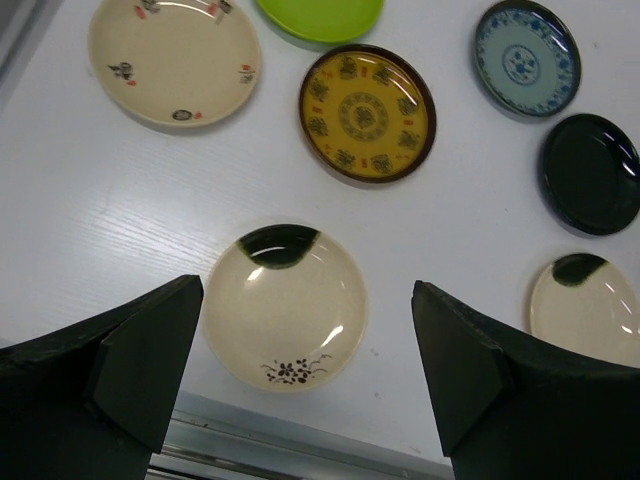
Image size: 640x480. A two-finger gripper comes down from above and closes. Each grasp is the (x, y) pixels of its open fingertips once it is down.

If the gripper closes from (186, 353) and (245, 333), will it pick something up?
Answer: Yes

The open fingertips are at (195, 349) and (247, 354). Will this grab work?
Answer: No

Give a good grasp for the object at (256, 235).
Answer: [[194, 326], [225, 323]]

